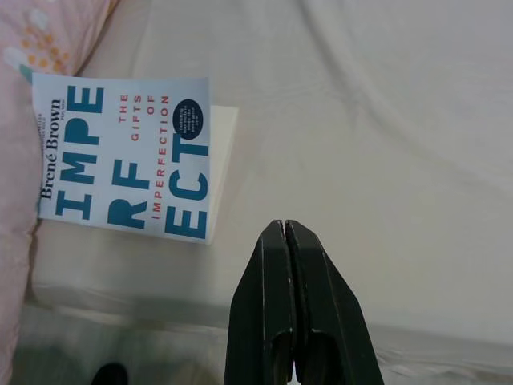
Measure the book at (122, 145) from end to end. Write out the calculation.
Actual span ≈ 14.8 cm
Endpoints: (120, 230), (124, 80)
Apparent span = √((124 - 120)² + (230 - 80)²) = 150 px
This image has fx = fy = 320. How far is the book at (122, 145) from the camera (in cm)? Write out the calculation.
Depth = focal length · actual span / apparent span = 320 · 14.8 / 150 = 31.6 cm
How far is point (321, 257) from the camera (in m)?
0.082
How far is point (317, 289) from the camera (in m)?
0.072
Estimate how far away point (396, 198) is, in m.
0.314
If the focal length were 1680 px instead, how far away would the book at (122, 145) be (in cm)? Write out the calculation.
Depth = focal length · actual span / apparent span = 1680 · 14.8 / 150 = 165.8 cm
